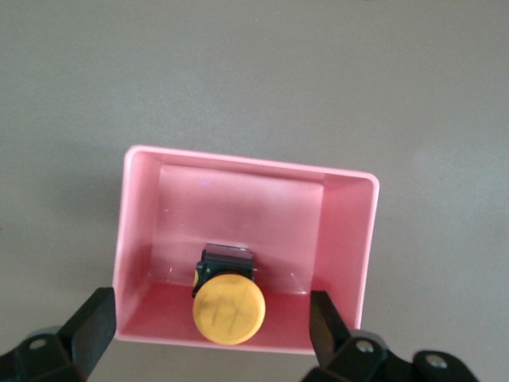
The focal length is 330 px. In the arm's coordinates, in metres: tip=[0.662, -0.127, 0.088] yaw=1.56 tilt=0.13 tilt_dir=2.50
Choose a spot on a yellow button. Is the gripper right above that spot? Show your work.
Yellow button: at (228, 304)
Going straight down, the gripper lands at: (215, 291)
Error right in the picture ≈ 0.007 m
Error up in the picture ≈ -0.007 m
Picture right, in the arm's axes = (cos(yaw), sin(yaw)) = (cos(1.56), sin(1.56)) = (0.011, 1.000)
Picture up, in the arm's axes = (-sin(yaw), cos(yaw)) = (-1.000, 0.011)
Move = error right * picture right + error up * picture up = 0.007 * (0.011, 1.000) + (-0.007) * (-1.000, 0.011) = (0.007, 0.007) m
Goal = tip + move = (0.662, -0.127) + (0.007, 0.007) = (0.669, -0.120) m
Length of the move = sqrt(0.007^2 + 0.007^2) = 0.010 m
Lined up (within 0.02 m)? 0.010 < 0.02, so yes
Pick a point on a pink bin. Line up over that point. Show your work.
Pink bin: at (302, 217)
Going straight down, the gripper lands at: (215, 291)
Error right in the picture ≈ 0.069 m
Error up in the picture ≈ 0.028 m
Picture right, in the arm's axes = (cos(yaw), sin(yaw)) = (cos(1.56), sin(1.56)) = (0.011, 1.000)
Picture up, in the arm's axes = (-sin(yaw), cos(yaw)) = (-1.000, 0.011)
Move = error right * picture right + error up * picture up = 0.069 * (0.011, 1.000) + 0.028 * (-1.000, 0.011) = (-0.027, 0.069) m
Goal = tip + move = (0.662, -0.127) + (-0.027, 0.069) = (0.635, -0.058) m
Length of the move = sqrt((-0.027)^2 + 0.069^2) = 0.074 m
Already lined up (within 0.02 m)? 0.074 >= 0.02, so no
